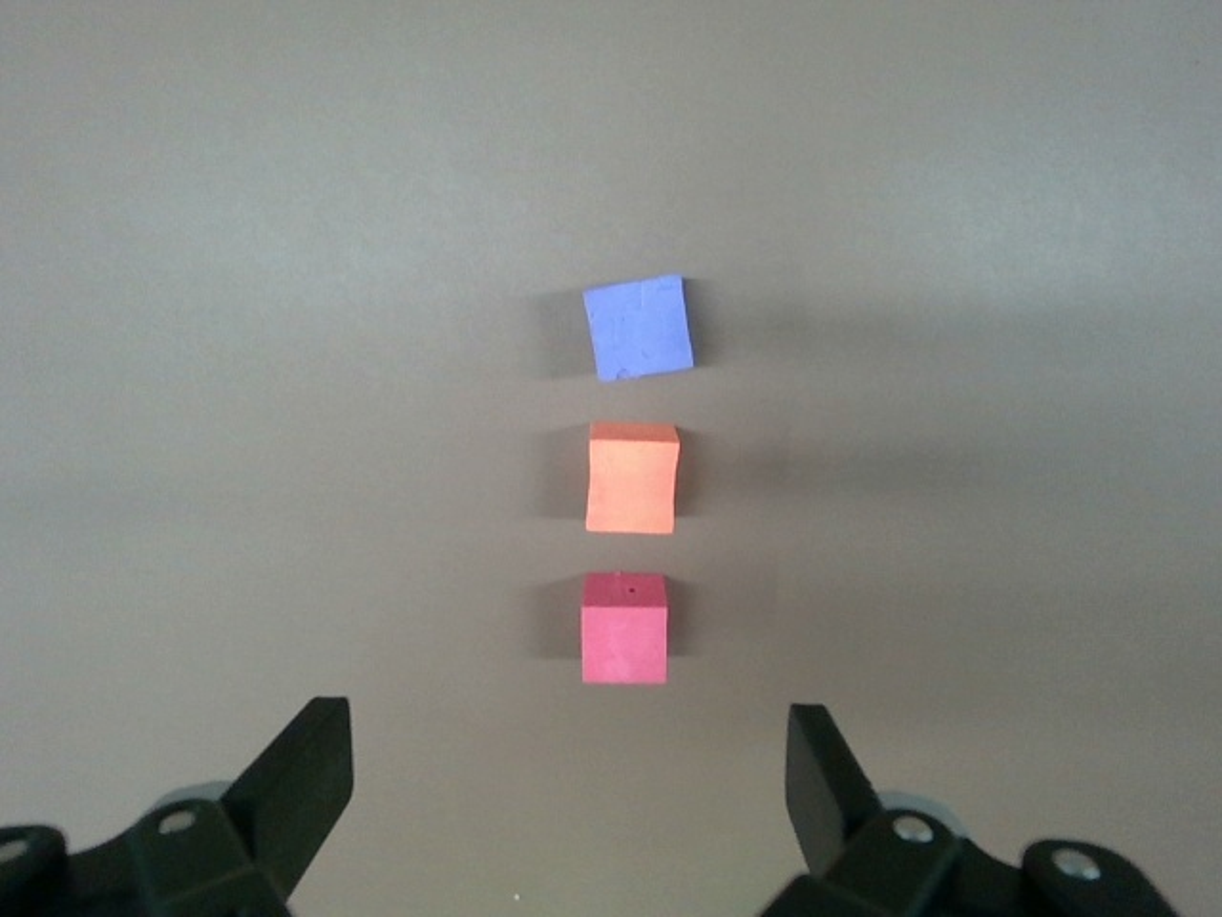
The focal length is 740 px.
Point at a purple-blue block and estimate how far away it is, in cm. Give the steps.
Position in the image: (638, 319)
Opposite edges: (631, 281), (646, 375)
Size in pixels = sqrt((646 - 631)^2 + (375 - 281)^2) = 95 px
Physical size: about 5.9 cm
Distance = focal length * physical size / size in pixels = 740 * 5.9 / 95 = 46.0 cm
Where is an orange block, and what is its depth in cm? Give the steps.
Position in the image: (634, 457)
Opposite edges: (590, 476), (674, 480)
Size in pixels = sqrt((674 - 590)^2 + (480 - 476)^2) = 84 px
Physical size: about 5.6 cm
Distance = focal length * physical size / size in pixels = 740 * 5.6 / 84 = 49.3 cm
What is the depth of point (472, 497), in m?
0.555
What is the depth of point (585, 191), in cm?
50.2
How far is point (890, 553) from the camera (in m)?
0.566
